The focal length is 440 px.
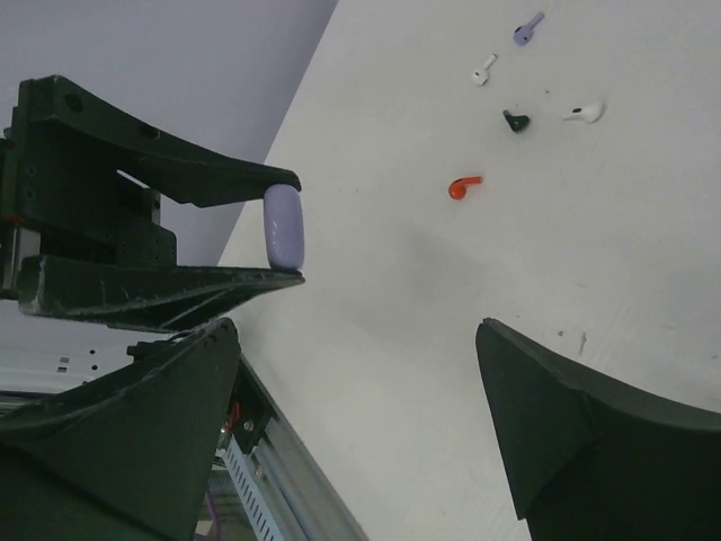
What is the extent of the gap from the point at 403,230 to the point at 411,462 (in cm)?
22.0

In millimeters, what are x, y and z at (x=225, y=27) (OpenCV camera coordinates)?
(-225, -406, 717)

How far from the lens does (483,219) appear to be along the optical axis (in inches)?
15.02

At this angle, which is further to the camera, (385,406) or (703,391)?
(385,406)

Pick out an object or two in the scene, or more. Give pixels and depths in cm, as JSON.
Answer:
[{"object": "red earbud", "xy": [462, 186], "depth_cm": 40.2}]

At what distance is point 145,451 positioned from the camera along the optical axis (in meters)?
0.085

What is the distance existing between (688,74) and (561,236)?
13.2 centimetres

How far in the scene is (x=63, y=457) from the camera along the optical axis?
0.062 meters

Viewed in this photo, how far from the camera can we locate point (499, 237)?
0.365 metres

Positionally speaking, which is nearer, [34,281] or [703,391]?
[34,281]

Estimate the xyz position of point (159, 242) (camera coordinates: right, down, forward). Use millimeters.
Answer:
(-113, -17, 244)

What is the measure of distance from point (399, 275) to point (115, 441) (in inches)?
14.65

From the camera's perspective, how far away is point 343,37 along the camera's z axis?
0.673 meters

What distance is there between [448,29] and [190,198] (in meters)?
0.389

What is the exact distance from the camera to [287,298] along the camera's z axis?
57.4 cm

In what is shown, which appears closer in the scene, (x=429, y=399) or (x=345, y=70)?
(x=429, y=399)

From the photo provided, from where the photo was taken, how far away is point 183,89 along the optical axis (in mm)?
717

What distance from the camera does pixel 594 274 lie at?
0.301 metres
